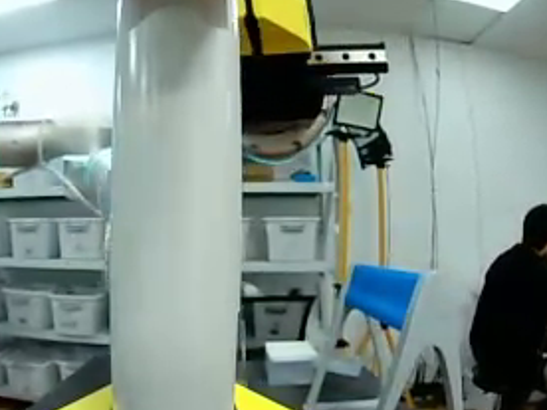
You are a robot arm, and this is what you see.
> From the pipette at <173, 171>, how far is point <314, 167> in m? Leave out the unit.
2.69
> From point <32, 264>, how far is point <425, 327> in m? Leave out the unit.
2.23
> From point <462, 46>, how far is point <365, 133> in m? Leave out the unit.
1.67
> From point <320, 232>, how far is point <14, 94> in m? Leave out the unit.
2.45
